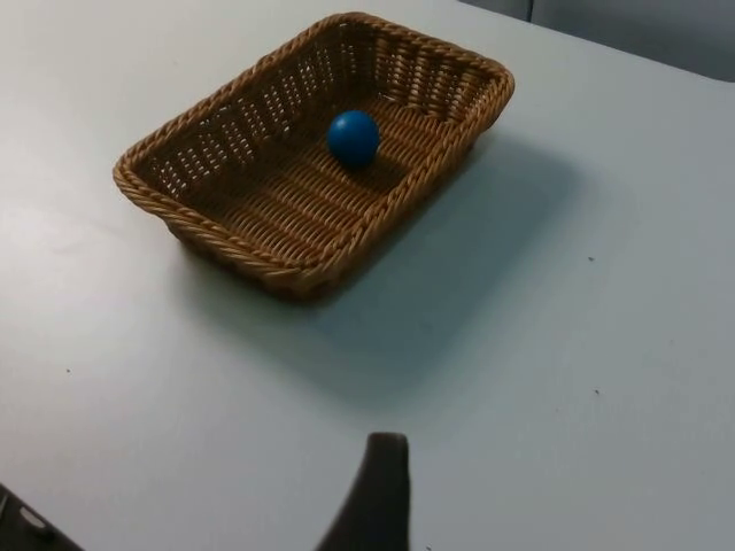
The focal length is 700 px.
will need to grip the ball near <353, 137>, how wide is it 1.7 inches.
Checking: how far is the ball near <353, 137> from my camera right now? 22.1 inches.
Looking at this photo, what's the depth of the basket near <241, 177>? 22.9 inches.
